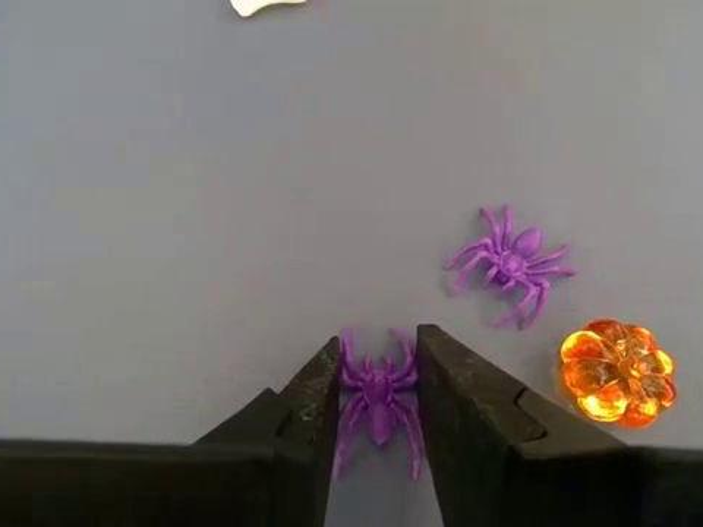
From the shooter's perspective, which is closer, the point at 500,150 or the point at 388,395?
the point at 388,395

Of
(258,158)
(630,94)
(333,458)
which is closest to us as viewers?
(333,458)

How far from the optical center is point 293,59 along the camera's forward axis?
0.458 ft

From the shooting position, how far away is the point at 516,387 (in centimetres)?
7.8

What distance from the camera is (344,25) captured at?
0.15 meters

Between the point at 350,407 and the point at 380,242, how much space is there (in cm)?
4.1

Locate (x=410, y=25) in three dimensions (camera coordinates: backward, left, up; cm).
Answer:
(-15.1, -1.8, 7.5)

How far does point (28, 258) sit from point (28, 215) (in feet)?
0.04

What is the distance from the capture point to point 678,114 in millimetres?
151

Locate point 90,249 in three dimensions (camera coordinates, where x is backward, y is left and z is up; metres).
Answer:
(-0.110, 0.063, 0.003)

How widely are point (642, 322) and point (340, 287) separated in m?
0.08

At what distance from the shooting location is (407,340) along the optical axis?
0.11m

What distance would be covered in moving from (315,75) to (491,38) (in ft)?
0.19

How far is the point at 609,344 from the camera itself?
0.358 ft

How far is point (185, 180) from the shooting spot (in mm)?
120

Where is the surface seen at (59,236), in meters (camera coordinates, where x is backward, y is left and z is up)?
(-0.110, 0.071, 0.007)

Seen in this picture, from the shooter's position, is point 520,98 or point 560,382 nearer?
point 560,382

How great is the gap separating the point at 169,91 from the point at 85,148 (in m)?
0.03

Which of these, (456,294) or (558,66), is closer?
(456,294)

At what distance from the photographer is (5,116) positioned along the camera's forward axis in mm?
120

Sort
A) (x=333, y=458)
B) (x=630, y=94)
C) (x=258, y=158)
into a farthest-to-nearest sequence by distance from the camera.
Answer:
(x=630, y=94)
(x=258, y=158)
(x=333, y=458)

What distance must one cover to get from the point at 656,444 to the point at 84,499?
123 mm

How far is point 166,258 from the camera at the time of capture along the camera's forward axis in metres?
0.11
